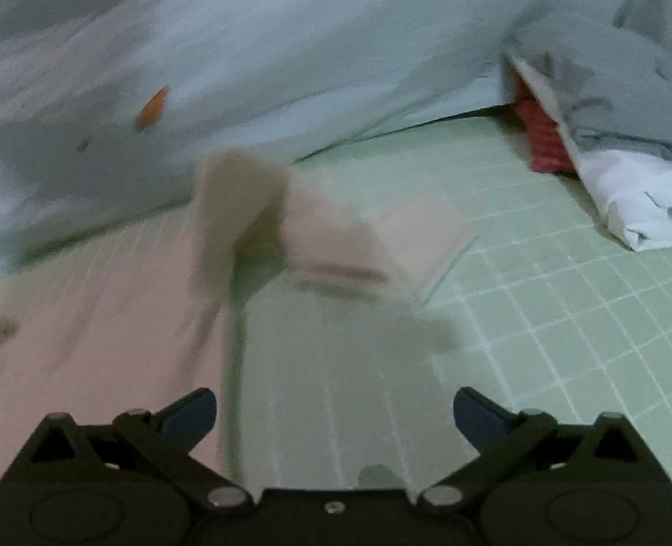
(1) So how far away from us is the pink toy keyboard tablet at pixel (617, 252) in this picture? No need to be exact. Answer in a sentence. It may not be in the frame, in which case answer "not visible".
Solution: not visible
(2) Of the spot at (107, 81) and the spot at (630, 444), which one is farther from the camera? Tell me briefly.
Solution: The spot at (107, 81), I'd say.
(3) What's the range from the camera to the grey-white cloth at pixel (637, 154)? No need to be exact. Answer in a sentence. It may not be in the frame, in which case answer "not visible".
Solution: That's 261 millimetres.
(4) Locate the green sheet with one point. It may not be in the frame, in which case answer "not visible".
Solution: (553, 352)
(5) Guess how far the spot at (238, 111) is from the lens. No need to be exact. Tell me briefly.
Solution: 407 millimetres from the camera.
